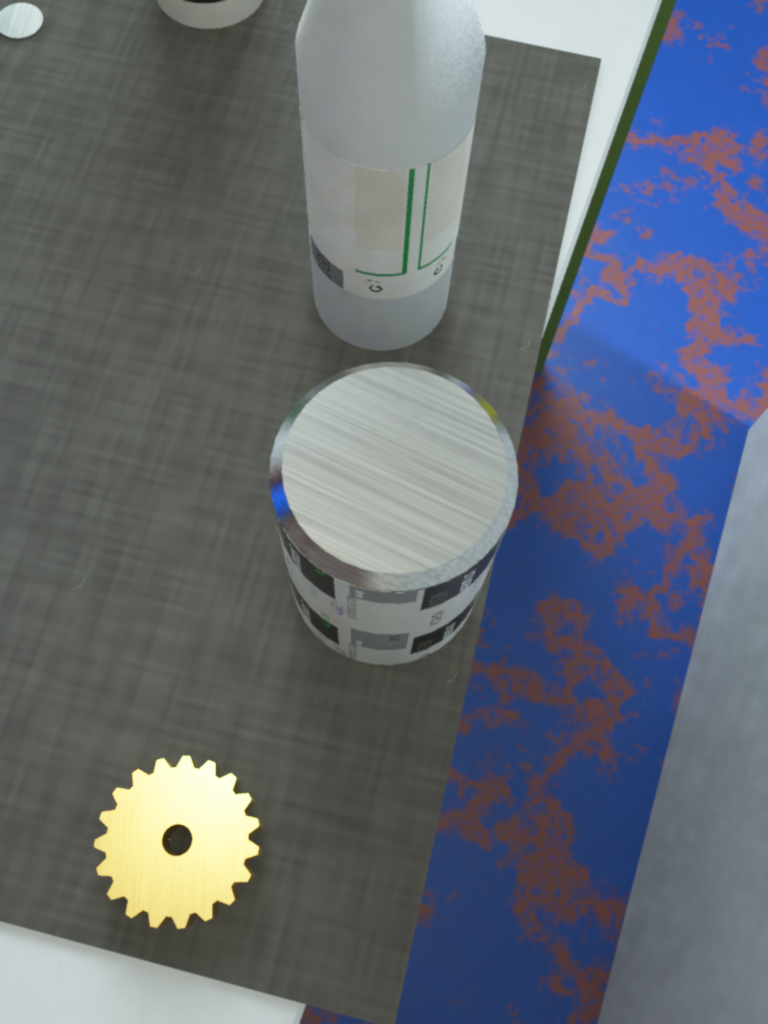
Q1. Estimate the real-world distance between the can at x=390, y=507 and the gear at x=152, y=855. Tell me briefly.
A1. I'd say 15.5 centimeters.

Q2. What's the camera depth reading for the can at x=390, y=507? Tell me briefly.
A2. 27.9 centimeters.

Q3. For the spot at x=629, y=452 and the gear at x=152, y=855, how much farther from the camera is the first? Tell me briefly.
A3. Roughly 97.7 centimeters.

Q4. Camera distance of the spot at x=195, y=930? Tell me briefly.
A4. Estimated at 33.9 centimeters.

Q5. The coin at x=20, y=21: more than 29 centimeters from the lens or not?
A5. yes

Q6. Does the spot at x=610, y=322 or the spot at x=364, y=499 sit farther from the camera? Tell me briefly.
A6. The spot at x=610, y=322 is the farther one.

